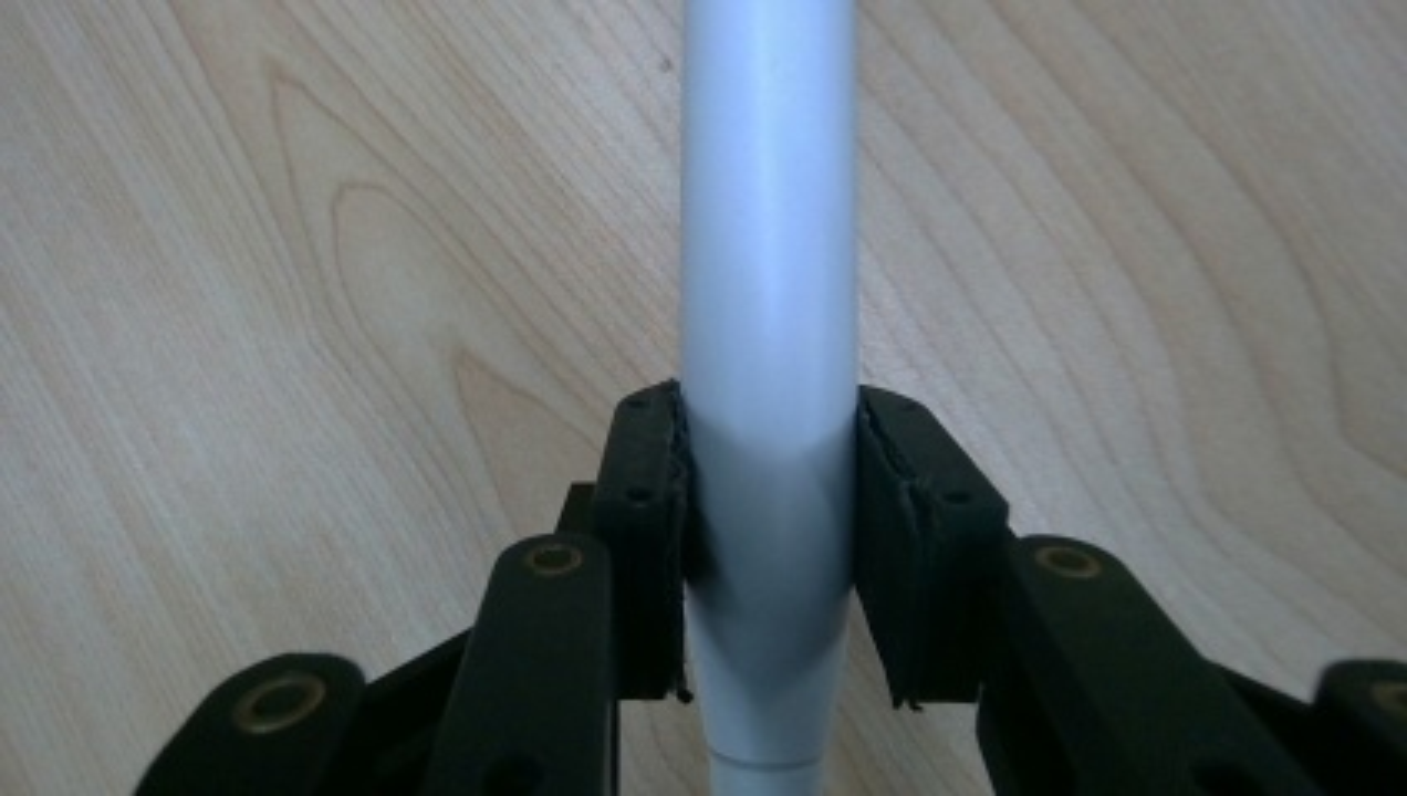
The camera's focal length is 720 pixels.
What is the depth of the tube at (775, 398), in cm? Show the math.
Real size ≈ 2.2 cm
Endpoints: (685, 398), (857, 398)
Size in the image = 857 - 685 = 172 px
Depth = focal length * real size / size in the image = 720 * 2.2 / 172 = 9.2 cm
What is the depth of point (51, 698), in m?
0.141
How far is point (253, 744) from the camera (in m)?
0.052
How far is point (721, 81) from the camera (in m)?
0.087
